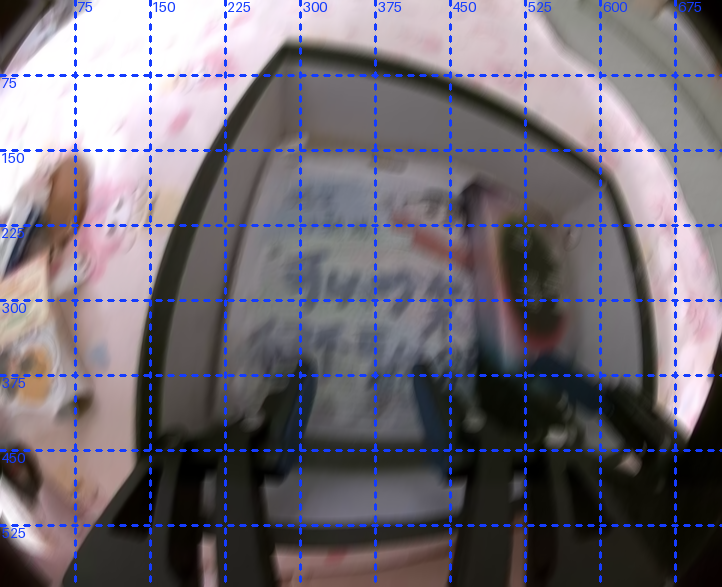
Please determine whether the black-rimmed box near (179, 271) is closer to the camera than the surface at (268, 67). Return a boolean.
True
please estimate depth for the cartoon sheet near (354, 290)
14.9 centimeters
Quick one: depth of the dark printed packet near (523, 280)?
16.6 centimeters
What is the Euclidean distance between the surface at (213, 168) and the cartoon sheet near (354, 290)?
9.2 centimeters
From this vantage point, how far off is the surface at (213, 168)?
8.6 centimeters
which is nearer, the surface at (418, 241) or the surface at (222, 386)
The surface at (222, 386)
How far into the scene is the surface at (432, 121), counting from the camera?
16.8 centimeters
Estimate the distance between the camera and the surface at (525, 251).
17.5 centimeters
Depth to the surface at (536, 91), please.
29.4 centimeters
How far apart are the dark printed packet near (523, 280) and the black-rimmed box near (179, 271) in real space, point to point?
18.8 centimeters
